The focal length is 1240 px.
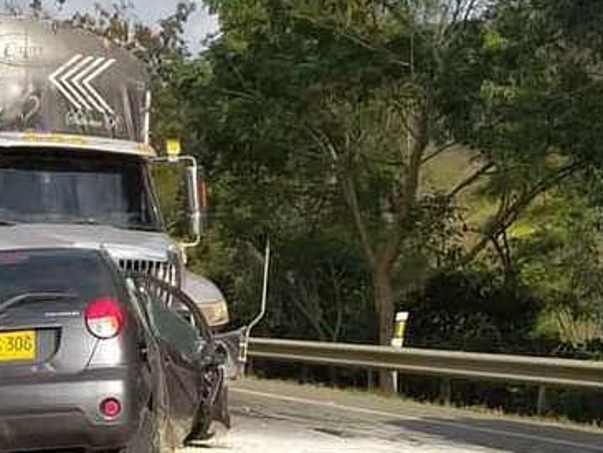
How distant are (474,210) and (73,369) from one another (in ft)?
66.7

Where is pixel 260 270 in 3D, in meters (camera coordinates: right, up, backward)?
(-0.96, -1.01, -28.63)

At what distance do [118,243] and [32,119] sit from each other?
194 cm

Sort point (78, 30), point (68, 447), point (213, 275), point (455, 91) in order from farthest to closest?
point (213, 275) → point (455, 91) → point (78, 30) → point (68, 447)

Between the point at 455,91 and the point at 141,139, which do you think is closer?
the point at 141,139

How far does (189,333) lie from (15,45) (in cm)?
424

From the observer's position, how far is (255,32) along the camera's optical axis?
78.7 ft

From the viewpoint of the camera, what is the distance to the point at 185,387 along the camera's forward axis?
9347 mm

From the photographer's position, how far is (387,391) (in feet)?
60.5

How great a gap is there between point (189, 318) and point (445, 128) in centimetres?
1340

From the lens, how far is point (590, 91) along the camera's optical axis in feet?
61.1

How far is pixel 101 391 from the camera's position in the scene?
710cm

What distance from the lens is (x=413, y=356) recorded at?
17.2m

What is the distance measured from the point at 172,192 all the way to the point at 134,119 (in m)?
17.6

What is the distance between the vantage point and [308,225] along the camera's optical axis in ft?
88.2

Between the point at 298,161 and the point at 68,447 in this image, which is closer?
the point at 68,447

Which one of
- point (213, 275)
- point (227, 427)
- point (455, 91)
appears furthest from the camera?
point (213, 275)

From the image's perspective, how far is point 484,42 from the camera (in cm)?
2237

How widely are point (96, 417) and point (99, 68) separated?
634 centimetres

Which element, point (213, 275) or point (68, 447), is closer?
point (68, 447)

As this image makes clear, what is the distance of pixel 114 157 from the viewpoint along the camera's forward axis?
12.2 meters

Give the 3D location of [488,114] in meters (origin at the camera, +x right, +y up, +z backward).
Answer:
(3.16, 1.89, -21.53)

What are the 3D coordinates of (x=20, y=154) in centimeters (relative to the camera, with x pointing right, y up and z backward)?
(-268, 69, -1167)
